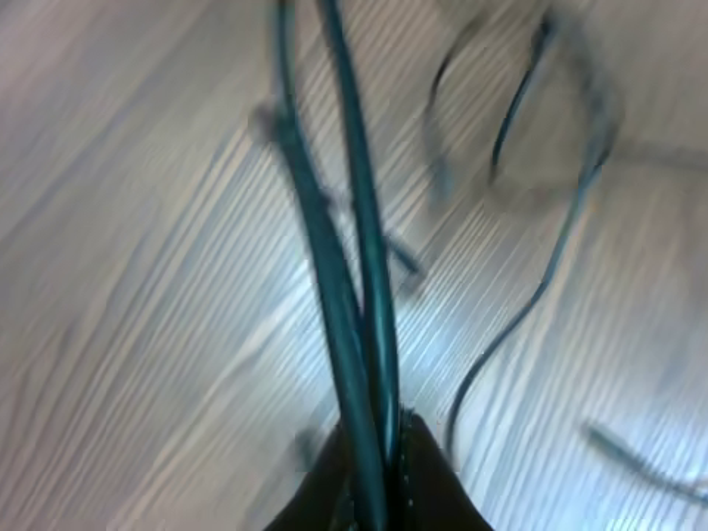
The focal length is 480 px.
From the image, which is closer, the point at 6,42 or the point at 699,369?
the point at 699,369

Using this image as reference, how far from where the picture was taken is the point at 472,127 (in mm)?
401

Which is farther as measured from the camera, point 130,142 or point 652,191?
point 130,142

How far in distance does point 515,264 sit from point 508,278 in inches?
0.49

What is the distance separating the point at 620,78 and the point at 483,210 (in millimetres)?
180

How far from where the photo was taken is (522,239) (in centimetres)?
37.2

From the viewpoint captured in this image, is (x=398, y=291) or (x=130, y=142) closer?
(x=398, y=291)

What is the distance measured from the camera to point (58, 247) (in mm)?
395

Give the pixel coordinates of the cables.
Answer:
[407, 263]

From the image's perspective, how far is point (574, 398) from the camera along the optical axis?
339 millimetres

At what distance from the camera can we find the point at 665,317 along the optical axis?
0.349 meters

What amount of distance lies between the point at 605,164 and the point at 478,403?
0.224 meters

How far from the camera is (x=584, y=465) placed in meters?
0.327

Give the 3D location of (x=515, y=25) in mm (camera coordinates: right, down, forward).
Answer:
(148, -219, 425)

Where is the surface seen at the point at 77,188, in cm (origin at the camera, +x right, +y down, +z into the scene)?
(-22.5, -6.3, 40.7)

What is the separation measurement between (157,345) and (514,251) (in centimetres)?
28.2

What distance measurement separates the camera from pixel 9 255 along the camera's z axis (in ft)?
1.296

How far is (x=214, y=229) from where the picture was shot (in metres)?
0.390
